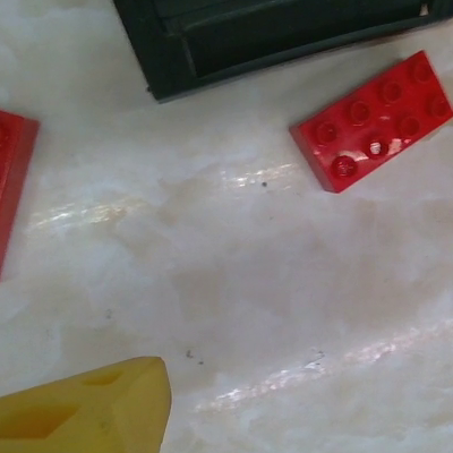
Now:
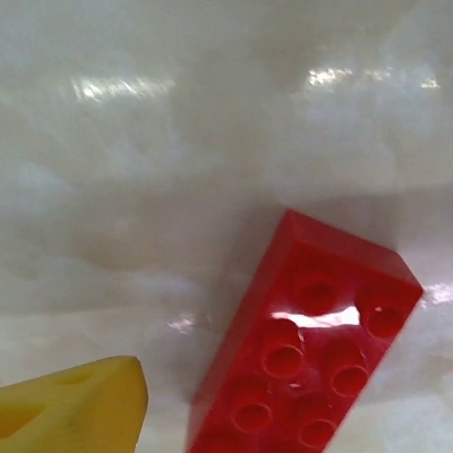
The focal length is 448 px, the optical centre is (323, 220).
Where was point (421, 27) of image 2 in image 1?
out of view
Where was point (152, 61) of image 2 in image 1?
out of view
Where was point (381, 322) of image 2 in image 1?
out of view
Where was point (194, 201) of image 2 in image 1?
out of view
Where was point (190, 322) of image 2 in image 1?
out of view
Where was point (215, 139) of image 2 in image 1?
out of view
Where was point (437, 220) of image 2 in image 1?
[63, 95]
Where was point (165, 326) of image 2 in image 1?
out of view
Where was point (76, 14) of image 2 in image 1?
out of view
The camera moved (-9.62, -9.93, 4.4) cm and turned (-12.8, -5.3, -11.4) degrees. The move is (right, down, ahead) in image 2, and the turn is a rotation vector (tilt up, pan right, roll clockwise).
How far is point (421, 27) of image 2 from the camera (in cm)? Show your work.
In image 1: out of view, so can't triangulate
Depth ≈ 9.4 cm
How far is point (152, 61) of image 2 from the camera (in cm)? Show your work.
In image 1: out of view, so can't triangulate
Depth ≈ 8.8 cm
